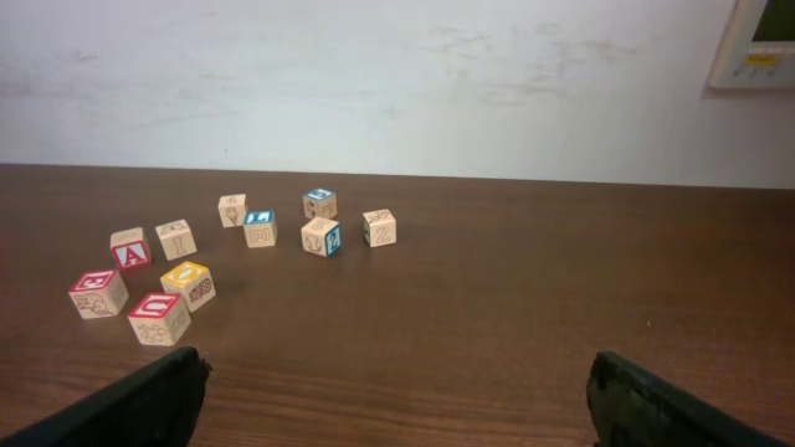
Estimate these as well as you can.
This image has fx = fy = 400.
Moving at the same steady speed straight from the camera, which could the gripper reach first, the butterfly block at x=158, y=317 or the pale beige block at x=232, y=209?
the butterfly block
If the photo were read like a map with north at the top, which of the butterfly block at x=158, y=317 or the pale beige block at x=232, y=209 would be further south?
the butterfly block
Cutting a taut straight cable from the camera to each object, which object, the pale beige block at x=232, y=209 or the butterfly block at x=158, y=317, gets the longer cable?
the pale beige block
